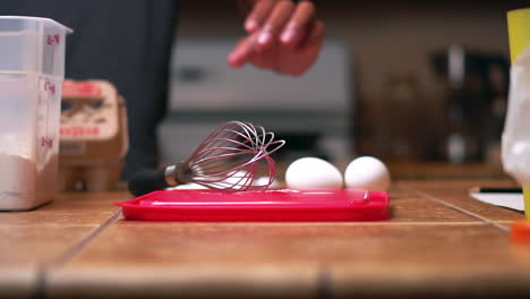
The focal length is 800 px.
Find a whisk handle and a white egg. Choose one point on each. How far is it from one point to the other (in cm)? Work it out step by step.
Whisk handle: pixel (152, 180), depth ≈ 73.3 cm
White egg: pixel (313, 174), depth ≈ 73.2 cm
Gap in the image plane ≈ 14.8 cm
Depth gap = 73.3 − 73.2 = 0.1 cm
Straight-line distance = √(gap in the image plane² + depth gap²) = √(14.8² + 0.1²) = 14.8 cm
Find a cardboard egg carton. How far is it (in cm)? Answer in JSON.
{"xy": [92, 136], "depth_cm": 84.4}
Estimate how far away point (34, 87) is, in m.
0.657
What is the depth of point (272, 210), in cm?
60.0
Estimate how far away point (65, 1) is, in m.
1.056
